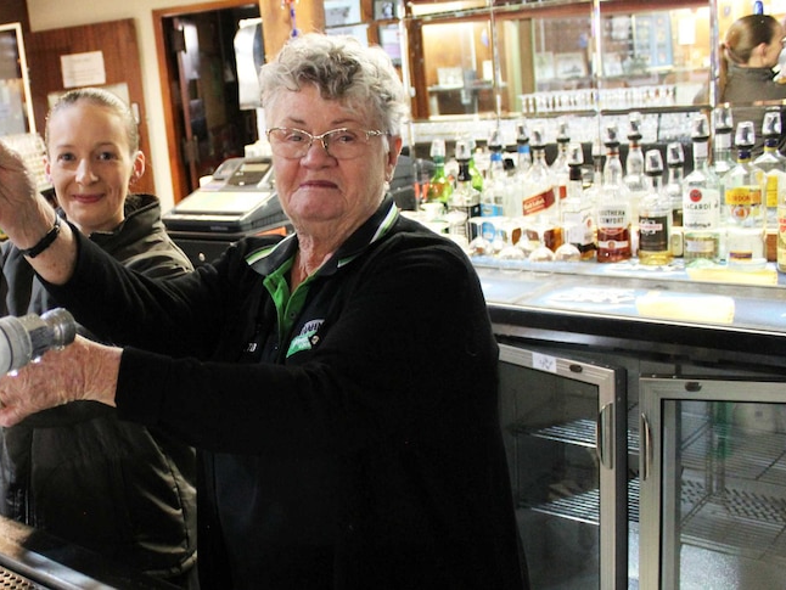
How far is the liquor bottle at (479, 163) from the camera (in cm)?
330.9
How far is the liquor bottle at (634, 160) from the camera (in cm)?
284.8
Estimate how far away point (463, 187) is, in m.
3.148
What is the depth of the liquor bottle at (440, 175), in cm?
343.2
